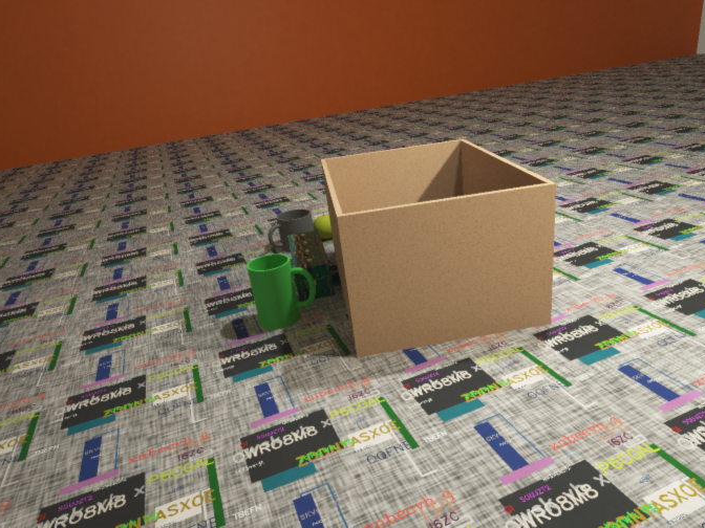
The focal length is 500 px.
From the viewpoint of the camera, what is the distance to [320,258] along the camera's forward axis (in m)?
0.94

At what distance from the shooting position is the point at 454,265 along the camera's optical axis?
70.3cm

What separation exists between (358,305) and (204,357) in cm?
27.3

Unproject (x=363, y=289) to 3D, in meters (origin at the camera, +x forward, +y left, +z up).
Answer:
(0.701, -0.016, -0.036)

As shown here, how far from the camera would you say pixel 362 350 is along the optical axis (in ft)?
2.42

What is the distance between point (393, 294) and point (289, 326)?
22.9 cm

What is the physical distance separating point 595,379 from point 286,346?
0.45 metres

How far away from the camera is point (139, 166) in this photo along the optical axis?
257.8 centimetres

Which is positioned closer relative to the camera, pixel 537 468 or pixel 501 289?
pixel 537 468

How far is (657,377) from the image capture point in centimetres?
61.7

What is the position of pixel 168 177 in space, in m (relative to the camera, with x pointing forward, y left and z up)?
(2.202, 0.800, 0.376)

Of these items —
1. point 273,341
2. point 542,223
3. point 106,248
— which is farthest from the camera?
point 106,248

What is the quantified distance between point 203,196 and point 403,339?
1272 millimetres

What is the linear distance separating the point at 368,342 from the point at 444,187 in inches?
18.38

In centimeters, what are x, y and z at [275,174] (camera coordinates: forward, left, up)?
(199.5, 30.5, 35.5)

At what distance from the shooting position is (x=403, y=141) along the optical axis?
231.0cm

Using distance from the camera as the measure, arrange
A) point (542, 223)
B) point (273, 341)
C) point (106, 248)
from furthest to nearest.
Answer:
point (106, 248)
point (273, 341)
point (542, 223)

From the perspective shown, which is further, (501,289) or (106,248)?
(106,248)

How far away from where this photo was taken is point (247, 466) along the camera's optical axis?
22.46 inches

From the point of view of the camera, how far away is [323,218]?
47.49 inches

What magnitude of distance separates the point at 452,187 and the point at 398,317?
1.466 feet

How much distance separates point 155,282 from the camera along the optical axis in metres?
1.11
